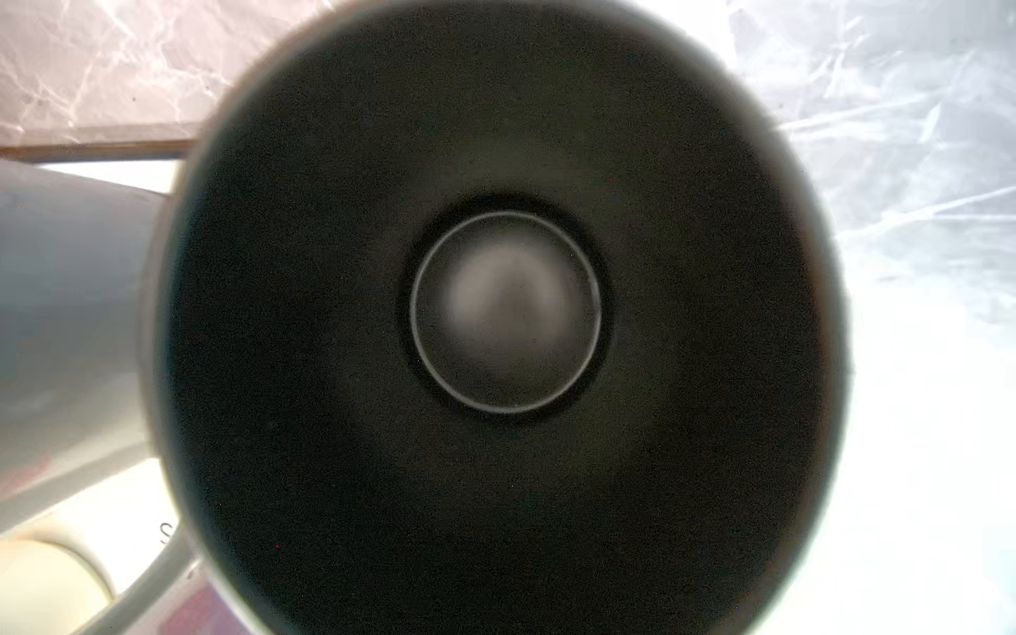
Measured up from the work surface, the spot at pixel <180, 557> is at 47 mm.
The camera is 141 mm above the work surface.
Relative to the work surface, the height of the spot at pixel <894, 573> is 0 mm.
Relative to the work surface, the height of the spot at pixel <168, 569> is 51 mm.
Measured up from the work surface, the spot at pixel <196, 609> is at 31 mm.
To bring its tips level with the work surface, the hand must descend 53 mm.
